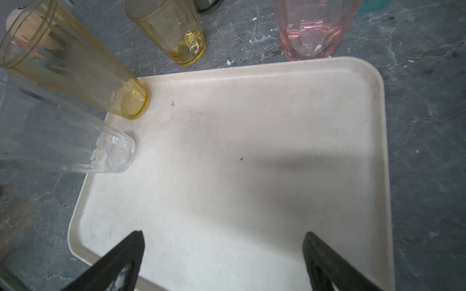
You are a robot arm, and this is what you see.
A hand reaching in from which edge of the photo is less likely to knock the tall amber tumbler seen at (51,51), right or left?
right
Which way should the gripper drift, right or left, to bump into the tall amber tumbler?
left
